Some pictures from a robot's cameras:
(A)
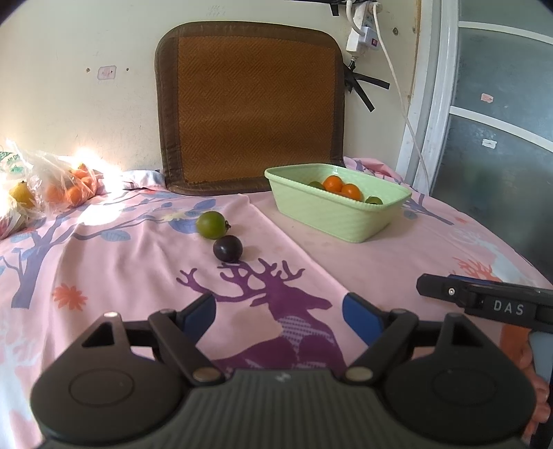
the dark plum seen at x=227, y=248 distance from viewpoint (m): 0.222
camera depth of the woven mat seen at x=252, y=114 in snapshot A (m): 0.442
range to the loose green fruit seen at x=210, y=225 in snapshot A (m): 0.252
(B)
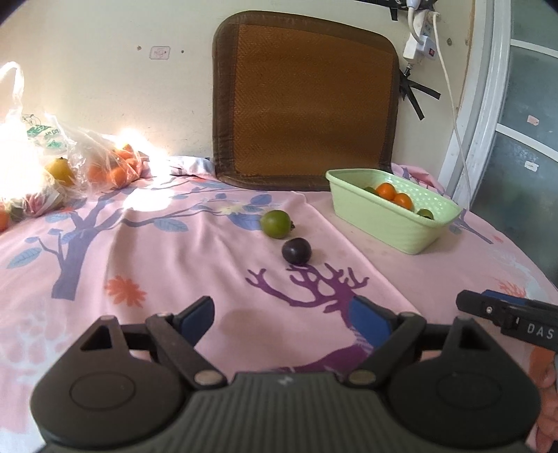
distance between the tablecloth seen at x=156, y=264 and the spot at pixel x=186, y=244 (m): 0.038
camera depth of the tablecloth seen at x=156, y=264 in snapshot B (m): 0.198
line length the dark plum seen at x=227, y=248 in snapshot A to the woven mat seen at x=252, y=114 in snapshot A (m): 0.326
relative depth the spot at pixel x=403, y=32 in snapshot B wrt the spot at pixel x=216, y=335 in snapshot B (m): 0.243
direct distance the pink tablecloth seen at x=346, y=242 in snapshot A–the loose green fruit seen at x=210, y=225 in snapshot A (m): 0.151
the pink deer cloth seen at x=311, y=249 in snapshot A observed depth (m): 0.267
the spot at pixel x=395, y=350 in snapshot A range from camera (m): 0.069
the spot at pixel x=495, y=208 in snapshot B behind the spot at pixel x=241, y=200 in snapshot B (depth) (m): 0.190
